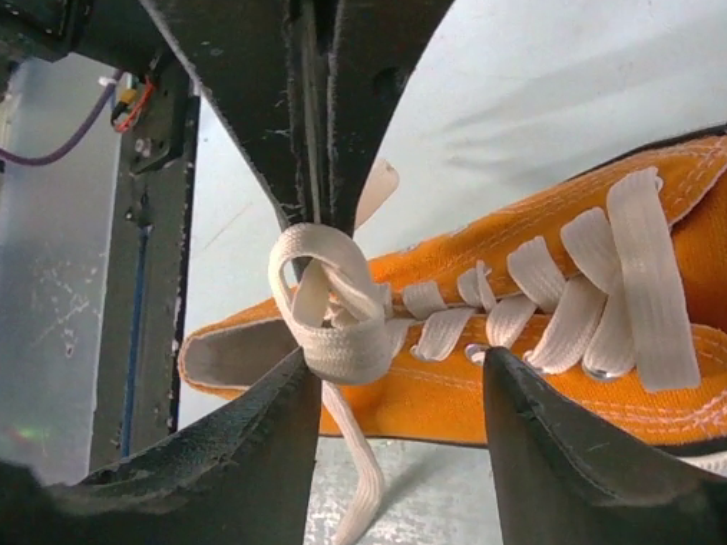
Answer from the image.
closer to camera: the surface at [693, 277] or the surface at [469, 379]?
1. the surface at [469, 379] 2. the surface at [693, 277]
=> 2. the surface at [693, 277]
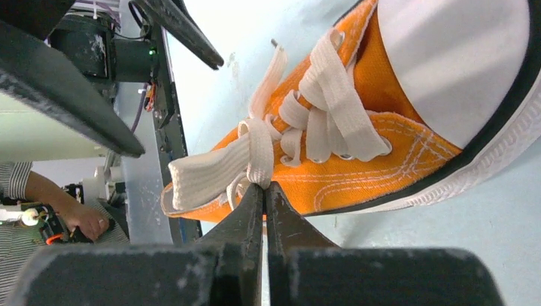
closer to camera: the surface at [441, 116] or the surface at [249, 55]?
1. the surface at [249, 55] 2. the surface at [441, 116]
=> 2. the surface at [441, 116]
